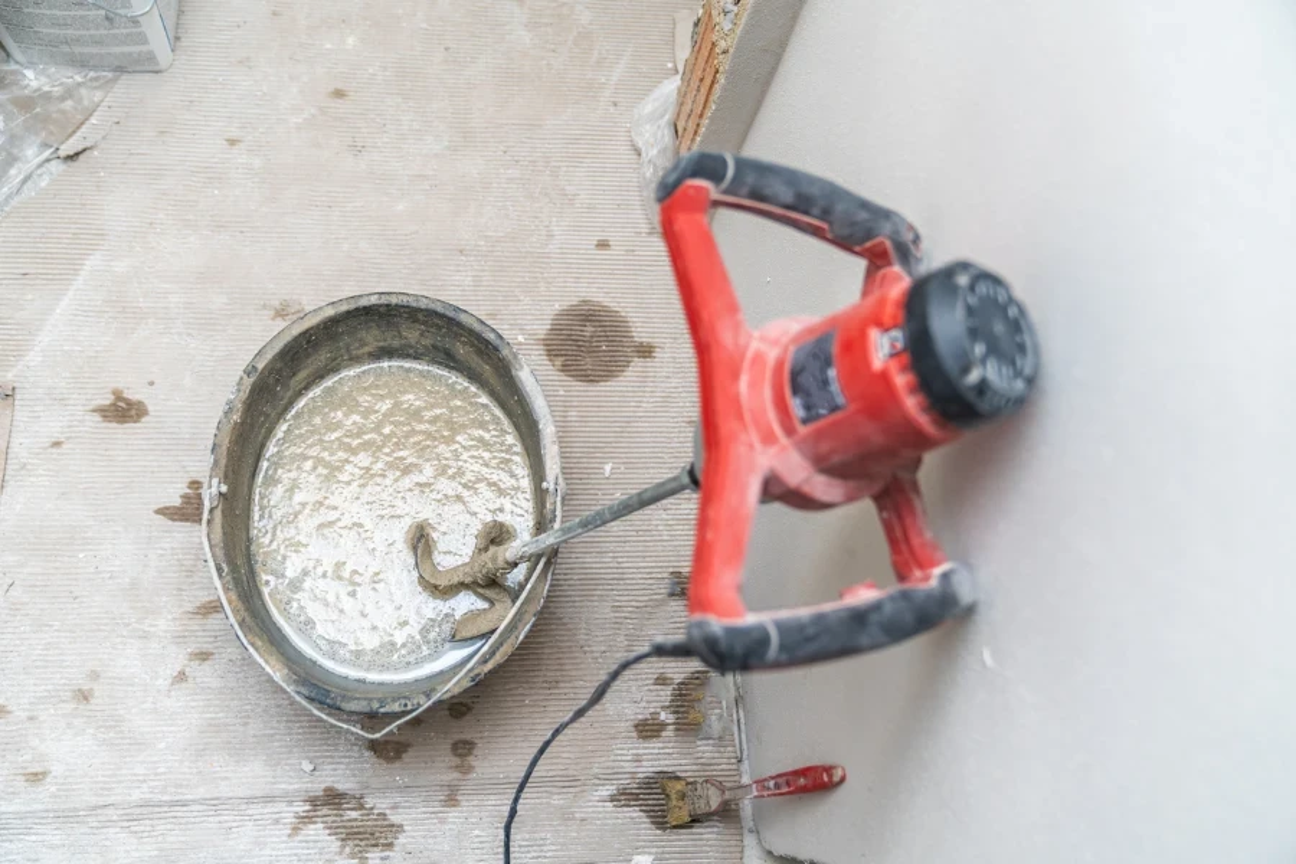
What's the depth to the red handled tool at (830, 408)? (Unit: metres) 0.773 metres
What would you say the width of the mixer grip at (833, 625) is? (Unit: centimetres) 3.6 centimetres
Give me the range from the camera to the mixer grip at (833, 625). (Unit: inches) 29.8 inches
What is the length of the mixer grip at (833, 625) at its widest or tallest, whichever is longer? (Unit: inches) 7.5 inches
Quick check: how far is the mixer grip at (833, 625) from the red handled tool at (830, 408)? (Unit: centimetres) 14.7 centimetres
